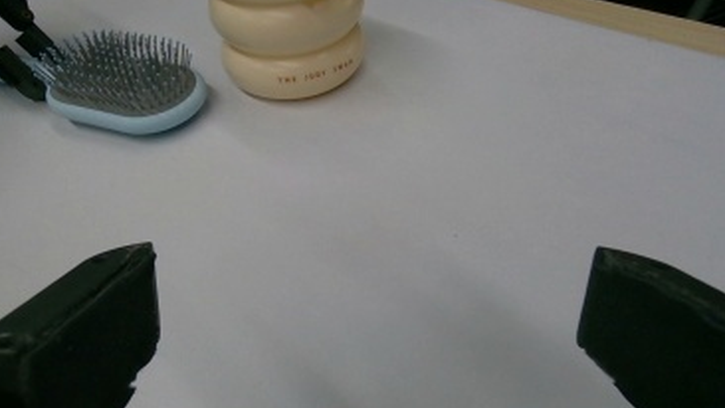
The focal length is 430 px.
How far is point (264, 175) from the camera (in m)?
0.253
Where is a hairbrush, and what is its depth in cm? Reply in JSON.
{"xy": [123, 80], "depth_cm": 28.7}
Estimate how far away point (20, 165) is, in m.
0.282
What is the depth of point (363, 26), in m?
0.360
